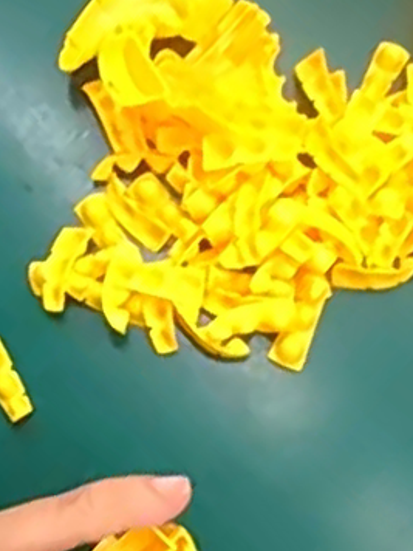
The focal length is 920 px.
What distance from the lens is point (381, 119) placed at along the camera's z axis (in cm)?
30.6

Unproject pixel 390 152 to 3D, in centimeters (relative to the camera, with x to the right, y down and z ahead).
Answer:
(5.9, -3.9, 29.9)

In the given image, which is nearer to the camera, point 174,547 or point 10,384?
point 174,547

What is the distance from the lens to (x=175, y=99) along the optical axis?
0.287 metres

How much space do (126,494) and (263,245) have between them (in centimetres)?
9.2

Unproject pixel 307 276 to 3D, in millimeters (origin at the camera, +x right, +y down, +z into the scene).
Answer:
(32, 0, 298)

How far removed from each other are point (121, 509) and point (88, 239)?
0.318ft

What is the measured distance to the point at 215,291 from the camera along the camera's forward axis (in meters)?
0.299

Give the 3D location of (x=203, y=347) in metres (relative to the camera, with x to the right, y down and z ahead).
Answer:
(-0.001, 0.023, 0.293)

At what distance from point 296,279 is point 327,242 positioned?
16 millimetres

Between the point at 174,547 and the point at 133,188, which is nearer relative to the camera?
the point at 174,547

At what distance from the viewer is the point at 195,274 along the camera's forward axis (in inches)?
11.65

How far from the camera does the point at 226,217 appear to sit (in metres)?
0.296

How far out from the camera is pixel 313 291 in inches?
11.67

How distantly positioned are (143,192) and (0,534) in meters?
0.124

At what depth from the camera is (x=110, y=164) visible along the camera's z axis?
31.2 cm

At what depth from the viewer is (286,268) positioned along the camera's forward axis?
299 mm

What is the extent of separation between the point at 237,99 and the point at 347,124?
37mm

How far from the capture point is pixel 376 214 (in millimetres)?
298

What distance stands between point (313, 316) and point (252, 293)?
0.069 ft
